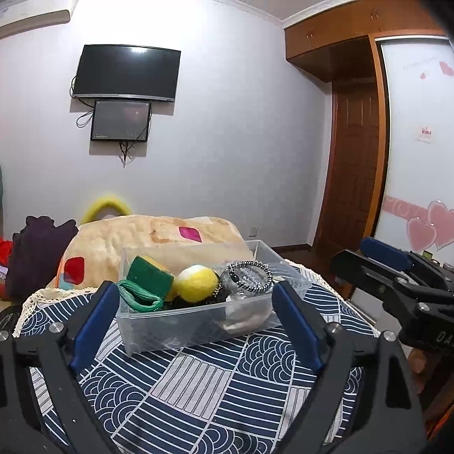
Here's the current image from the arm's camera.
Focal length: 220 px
gripper aperture needed for the yellow felt ball seen at x=195, y=284 in inches? Just the number.
2
closer one? the yellow felt ball seen at x=195, y=284 / the dark purple garment seen at x=39, y=246
yellow felt ball
What's the distance to the patterned cloth seen at x=231, y=396 from the camera position in inches? Just the number.
7
